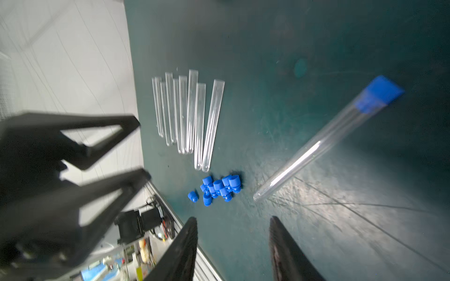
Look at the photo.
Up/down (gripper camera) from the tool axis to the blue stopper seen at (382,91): up
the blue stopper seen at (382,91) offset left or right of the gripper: right: 0.096 m
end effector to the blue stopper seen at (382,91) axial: 0.041 m
